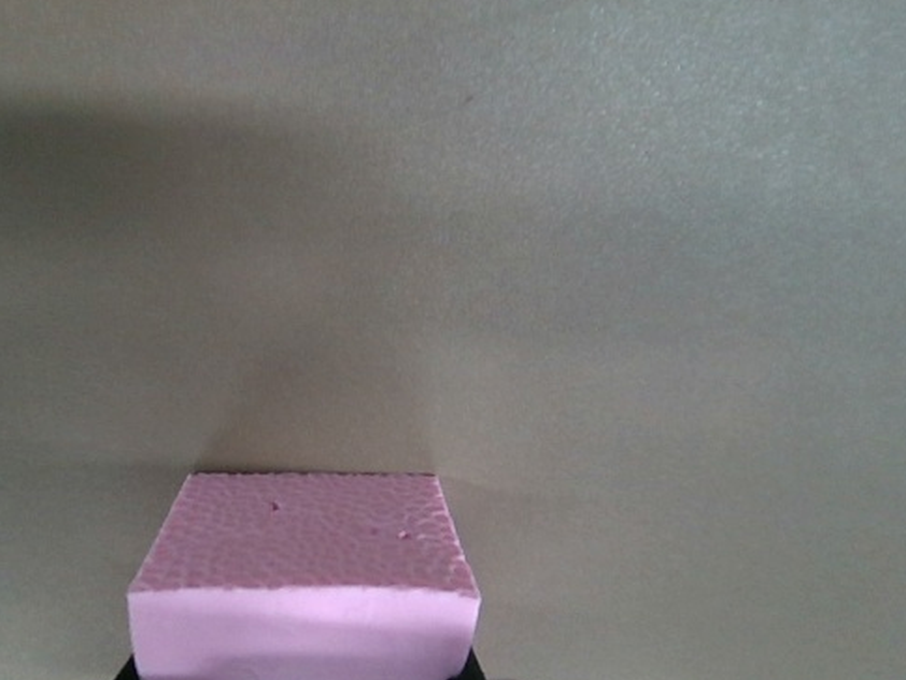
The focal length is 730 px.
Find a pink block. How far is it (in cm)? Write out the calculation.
Location: (303, 608)
Edge pixels: (135, 649), (467, 649)
Apparent size = 467 − 135 = 332 px
Actual size ≈ 5.7 cm
Distance from the camera = focal length × actual size / apparent size = 730 × 5.7 / 332 = 12.5 cm
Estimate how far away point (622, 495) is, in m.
0.178
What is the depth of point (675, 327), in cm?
16.4
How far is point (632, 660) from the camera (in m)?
0.194
